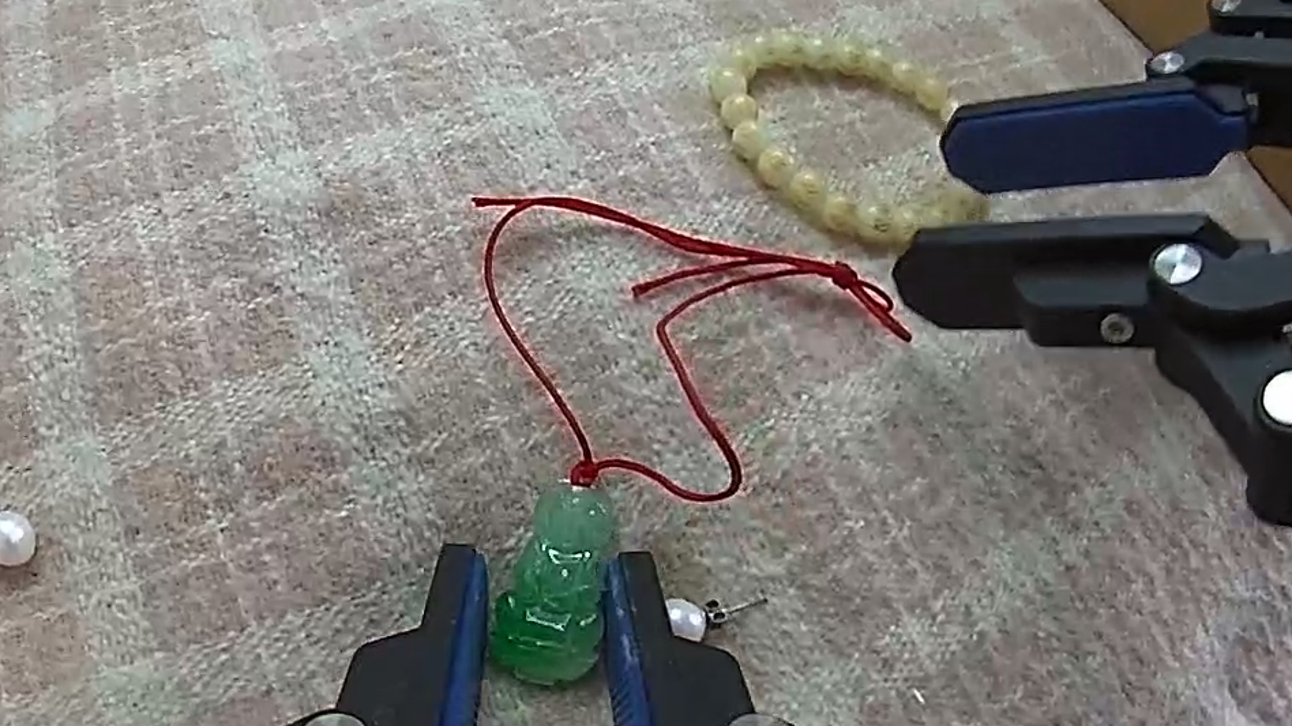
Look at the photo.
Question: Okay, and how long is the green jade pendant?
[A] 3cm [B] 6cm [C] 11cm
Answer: [A]

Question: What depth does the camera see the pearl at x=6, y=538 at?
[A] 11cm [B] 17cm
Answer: [A]

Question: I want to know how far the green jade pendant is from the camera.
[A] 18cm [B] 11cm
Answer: [B]

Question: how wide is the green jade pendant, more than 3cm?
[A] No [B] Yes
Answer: [A]

